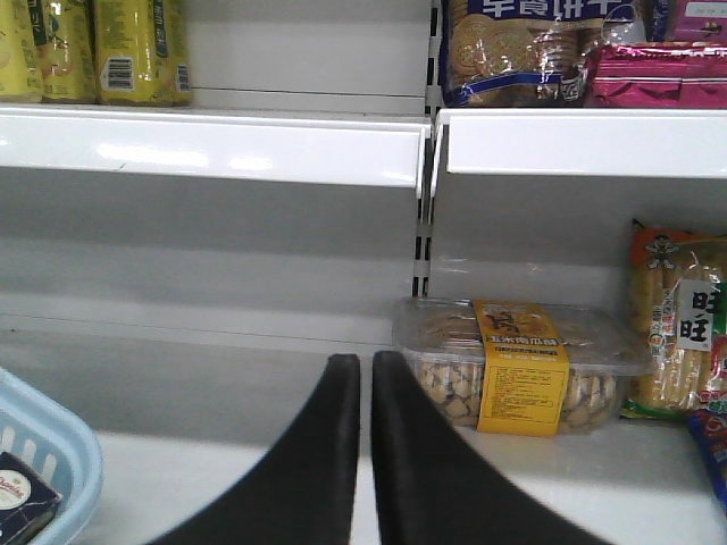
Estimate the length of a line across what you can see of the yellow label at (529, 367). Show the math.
Real size ≈ 7.2 cm
Edge pixels: (485, 369), (567, 366)
Size in pixels = √((567 − 485)² + (369 − 366)²) = 82 px
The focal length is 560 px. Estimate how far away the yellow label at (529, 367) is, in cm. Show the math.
Depth = focal length × real size ÷ size in pixels = 560 × 7.2 ÷ 82 = 49.2 cm
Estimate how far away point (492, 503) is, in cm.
6.6
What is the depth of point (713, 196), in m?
0.60
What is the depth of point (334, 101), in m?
0.63
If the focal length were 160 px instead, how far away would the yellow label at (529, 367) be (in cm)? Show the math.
Depth = focal length × real size ÷ size in pixels = 160 × 7.2 ÷ 82 = 14.0 cm
